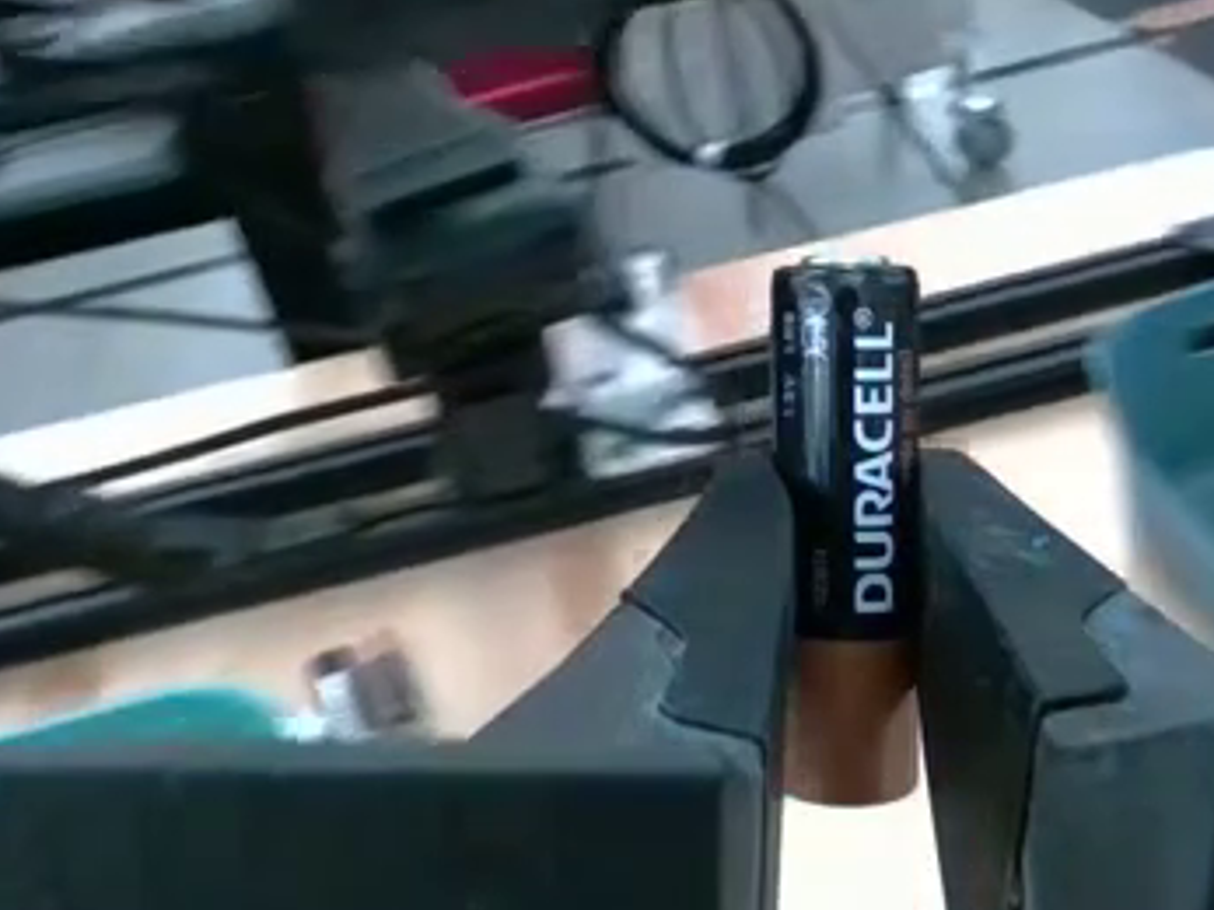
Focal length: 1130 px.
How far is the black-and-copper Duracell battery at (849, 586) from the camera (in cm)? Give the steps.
Real size: about 4.4 cm
Edges: (843, 263), (853, 802)
Apparent size = sqrt((853 - 843)^2 + (802 - 263)^2) = 539 px
Depth = focal length * real size / apparent size = 1130 * 4.4 / 539 = 9.2 cm
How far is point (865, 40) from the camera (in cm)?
218.0
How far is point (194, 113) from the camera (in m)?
0.74
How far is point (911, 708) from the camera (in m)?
0.09
